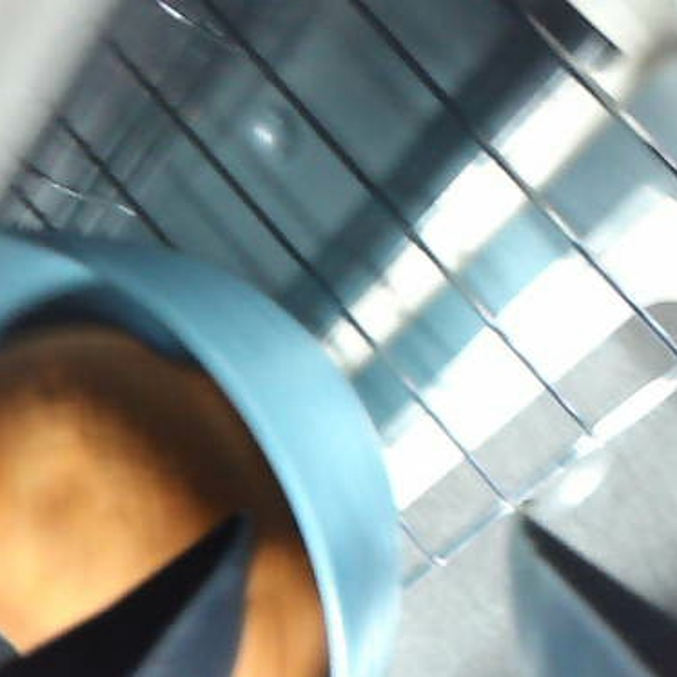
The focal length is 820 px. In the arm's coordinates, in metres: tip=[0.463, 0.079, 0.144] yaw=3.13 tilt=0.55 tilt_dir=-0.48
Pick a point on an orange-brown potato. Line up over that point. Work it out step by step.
Orange-brown potato: pixel (89, 451)
Going straight down, the gripper lands at: (387, 532)
Error right in the image ≈ -0.046 m
Error up in the image ≈ 0.011 m
Image right, in the arm's axes = (cos(yaw), sin(yaw)) = (cos(3.13), sin(3.13)) = (-1.000, 0.012)
Image up, in the arm's axes = (-sin(yaw), cos(yaw)) = (-0.012, -1.000)
Move = error right × image right + error up × image up = -0.046 × (-1.000, 0.012) + 0.011 × (-0.012, -1.000) = (0.046, -0.012) m
New position = tip + move = (0.463, 0.079) + (0.046, -0.012) = (0.509, 0.067) m
Length of the move = √(0.046² + (-0.012)²) = 0.048 m
Already lined up (within 0.02 m)? 0.048 ≥ 0.02, so no
